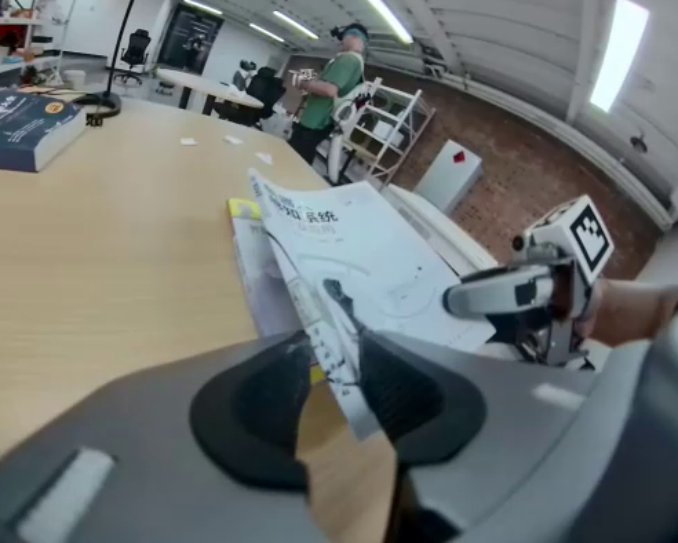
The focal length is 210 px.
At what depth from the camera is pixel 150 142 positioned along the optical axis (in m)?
0.261

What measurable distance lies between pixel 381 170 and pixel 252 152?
3.373 m

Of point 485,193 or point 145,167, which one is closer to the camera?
point 145,167

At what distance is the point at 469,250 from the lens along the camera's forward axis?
41.75 inches

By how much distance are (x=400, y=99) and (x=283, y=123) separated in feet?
6.744

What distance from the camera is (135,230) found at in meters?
0.167

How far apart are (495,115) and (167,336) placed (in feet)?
12.654

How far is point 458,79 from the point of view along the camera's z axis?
198.8cm

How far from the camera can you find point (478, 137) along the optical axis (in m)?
2.343

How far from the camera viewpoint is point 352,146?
2.784 metres

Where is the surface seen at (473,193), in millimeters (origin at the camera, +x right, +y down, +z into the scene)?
(1964, -1051, 2582)

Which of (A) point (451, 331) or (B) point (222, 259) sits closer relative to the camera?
(A) point (451, 331)

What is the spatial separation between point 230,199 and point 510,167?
3.399 metres

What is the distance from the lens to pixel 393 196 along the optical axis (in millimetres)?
1222

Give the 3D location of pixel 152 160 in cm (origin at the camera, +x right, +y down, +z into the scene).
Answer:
(-31.4, -17.1, 23.9)

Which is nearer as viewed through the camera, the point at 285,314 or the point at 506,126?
the point at 285,314

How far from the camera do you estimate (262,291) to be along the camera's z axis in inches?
7.87
